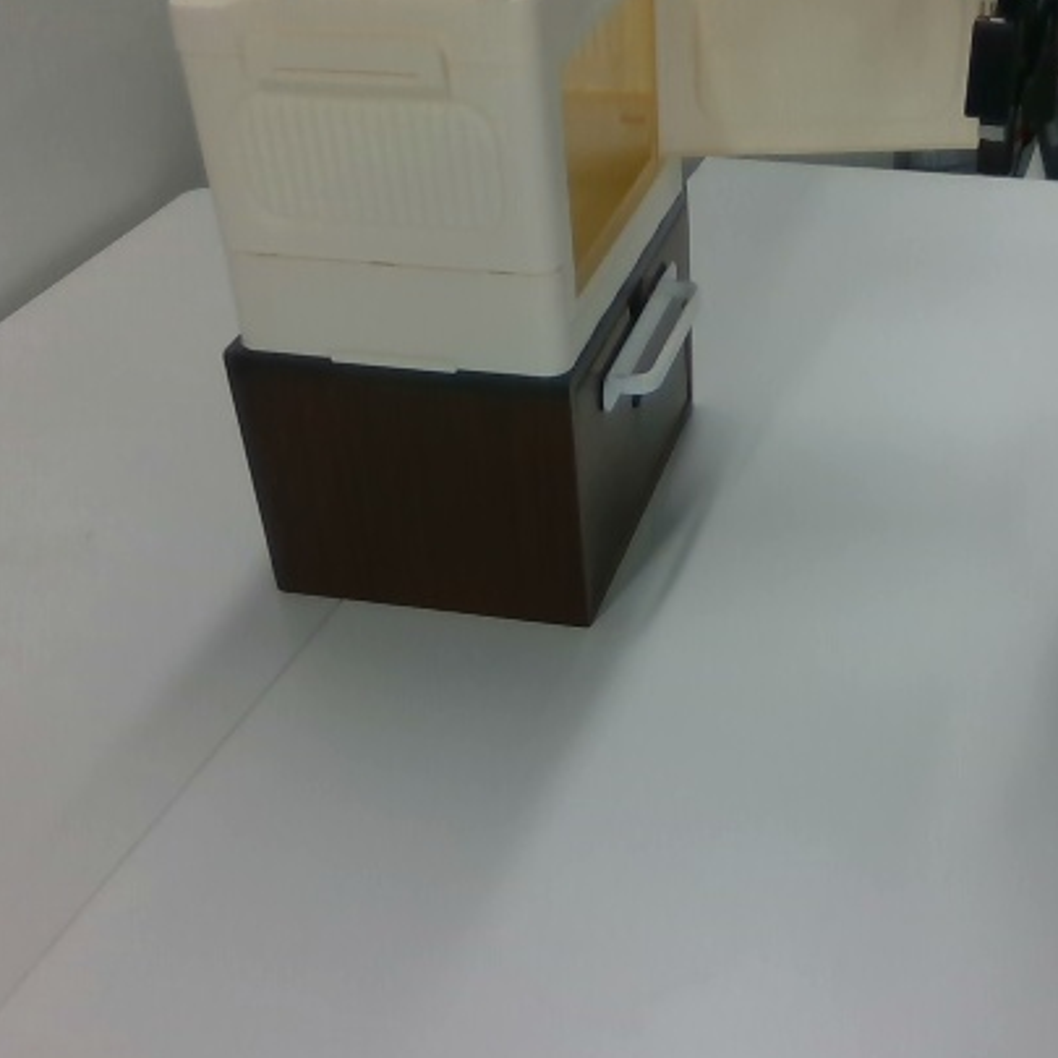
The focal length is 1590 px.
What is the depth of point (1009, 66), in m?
0.959
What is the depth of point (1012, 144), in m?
1.009
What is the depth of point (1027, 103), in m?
1.085
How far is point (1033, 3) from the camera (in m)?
0.968
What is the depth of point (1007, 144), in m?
1.011
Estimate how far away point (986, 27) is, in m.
0.956
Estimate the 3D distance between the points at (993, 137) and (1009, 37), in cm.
7.1
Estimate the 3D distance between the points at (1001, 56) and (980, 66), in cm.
1.4
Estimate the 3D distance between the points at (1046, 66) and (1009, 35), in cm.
12.8
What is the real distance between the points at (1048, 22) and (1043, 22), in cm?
0.3
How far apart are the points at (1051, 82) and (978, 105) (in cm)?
11.8
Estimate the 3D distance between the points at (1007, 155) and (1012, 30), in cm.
8.8
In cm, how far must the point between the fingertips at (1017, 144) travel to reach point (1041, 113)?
4.4
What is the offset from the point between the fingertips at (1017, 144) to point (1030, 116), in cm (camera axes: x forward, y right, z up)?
3.0, 1.7, 2.8
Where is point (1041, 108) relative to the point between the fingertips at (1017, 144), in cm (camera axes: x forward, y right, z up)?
2.3, 2.2, 3.1
